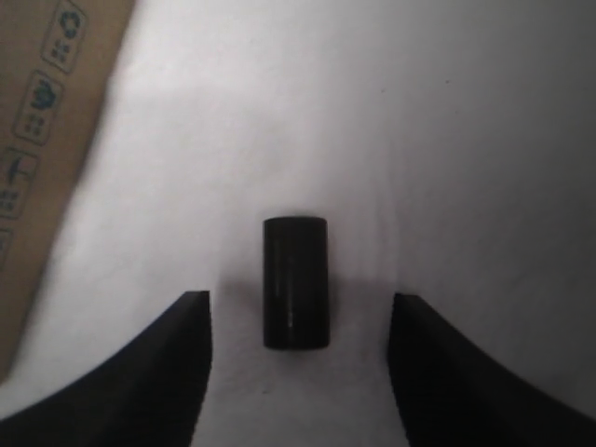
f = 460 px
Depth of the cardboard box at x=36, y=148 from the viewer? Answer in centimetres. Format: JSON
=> {"answer_cm": 13}
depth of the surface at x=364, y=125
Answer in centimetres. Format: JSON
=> {"answer_cm": 13}
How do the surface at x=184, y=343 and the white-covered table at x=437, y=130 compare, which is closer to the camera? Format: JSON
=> {"answer": "surface at x=184, y=343"}
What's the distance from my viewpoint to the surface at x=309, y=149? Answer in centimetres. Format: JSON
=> {"answer_cm": 13}
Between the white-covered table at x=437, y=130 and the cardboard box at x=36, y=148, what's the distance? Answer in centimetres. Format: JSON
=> {"answer_cm": 11}
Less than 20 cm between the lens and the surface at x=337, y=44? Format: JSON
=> {"answer": true}
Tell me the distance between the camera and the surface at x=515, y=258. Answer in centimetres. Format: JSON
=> {"answer_cm": 12}
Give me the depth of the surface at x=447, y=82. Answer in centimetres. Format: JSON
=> {"answer_cm": 13}
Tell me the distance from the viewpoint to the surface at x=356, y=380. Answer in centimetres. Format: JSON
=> {"answer_cm": 12}
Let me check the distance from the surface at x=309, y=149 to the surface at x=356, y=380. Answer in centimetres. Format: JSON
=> {"answer_cm": 6}
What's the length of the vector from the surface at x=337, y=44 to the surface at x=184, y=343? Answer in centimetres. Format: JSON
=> {"answer_cm": 9}
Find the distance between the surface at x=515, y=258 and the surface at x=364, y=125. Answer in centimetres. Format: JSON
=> {"answer_cm": 5}
